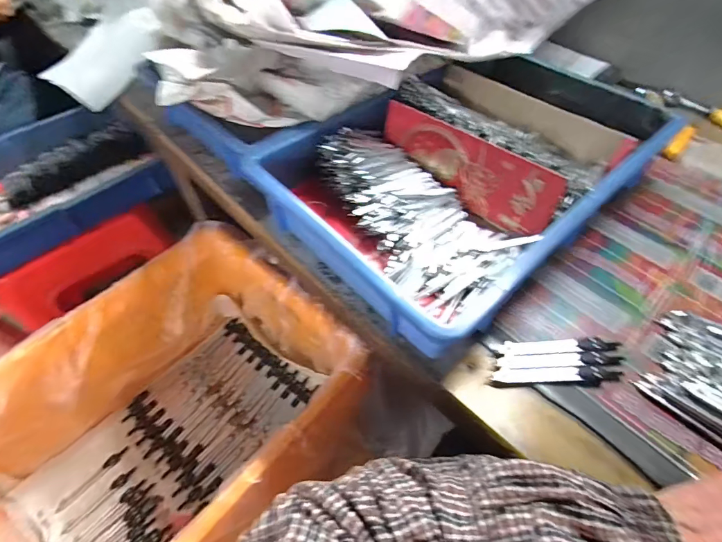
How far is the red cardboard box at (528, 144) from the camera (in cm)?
47.5
